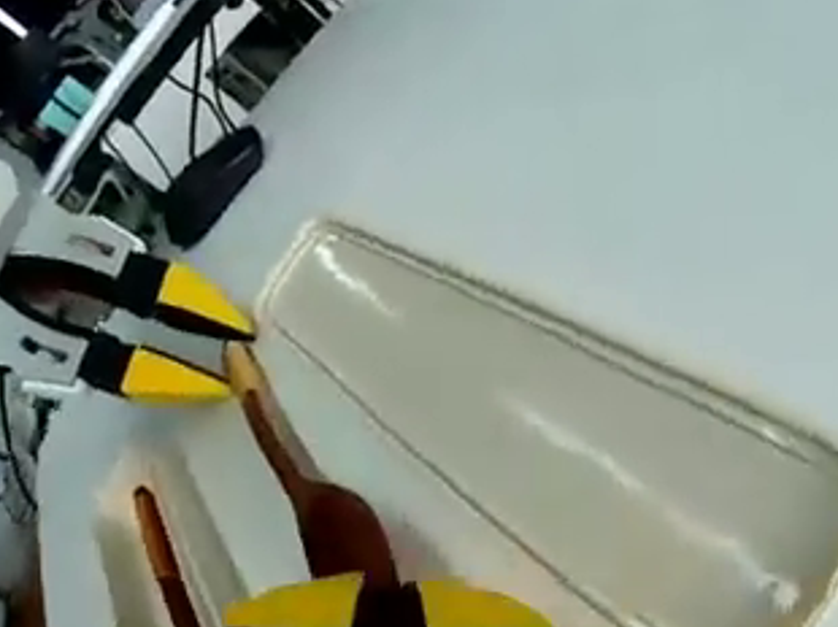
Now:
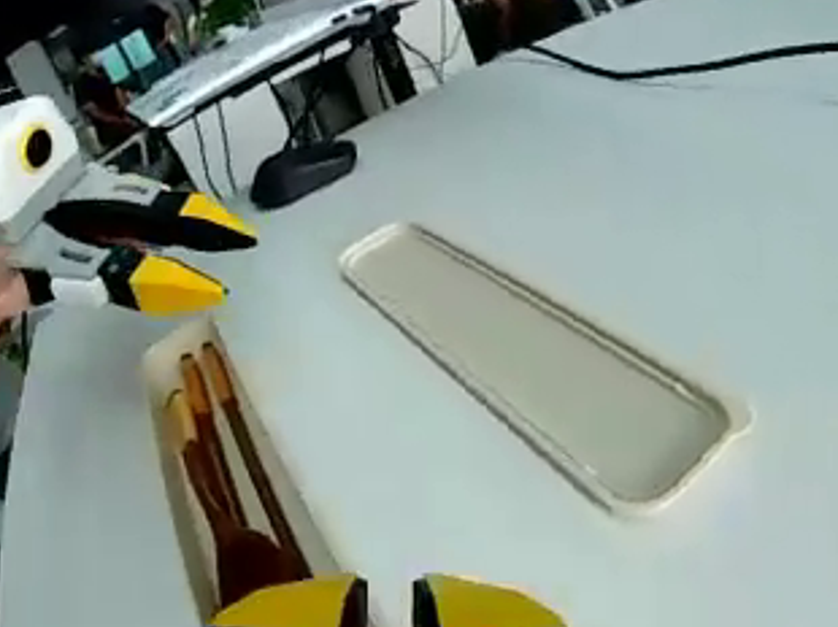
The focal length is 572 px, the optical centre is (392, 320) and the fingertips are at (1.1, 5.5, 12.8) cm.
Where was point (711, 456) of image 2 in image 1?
out of view
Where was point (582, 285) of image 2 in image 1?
[572, 267]
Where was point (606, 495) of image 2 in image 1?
out of view
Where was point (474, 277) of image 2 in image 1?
[422, 284]
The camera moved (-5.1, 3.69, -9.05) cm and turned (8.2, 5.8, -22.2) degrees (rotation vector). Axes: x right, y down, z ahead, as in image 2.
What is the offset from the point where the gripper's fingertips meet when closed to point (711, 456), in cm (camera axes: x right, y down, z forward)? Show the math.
Same point in image 1: out of view, so can't triangulate
Depth by eye ≈ 15.6 cm
Right of the camera ≈ 10.0 cm
Down from the camera ≈ 4.3 cm
Offset = (right, down, depth) − fingertips = (10.0, 4.3, 15.6) − (1.1, 5.5, 12.8) = (8.9, -1.2, 2.8) cm
Is that point where the fingertips would close? no
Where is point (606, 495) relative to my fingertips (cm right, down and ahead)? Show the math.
Same point in image 1: out of view, so can't triangulate
Depth by eye ≈ 16.3 cm
Right of the camera ≈ 6.7 cm
Down from the camera ≈ 5.5 cm
Offset = (right, down, depth) − fingertips = (6.7, 5.5, 16.3) − (1.1, 5.5, 12.8) = (5.6, 0.0, 3.5) cm
Is that point where the fingertips would close? no
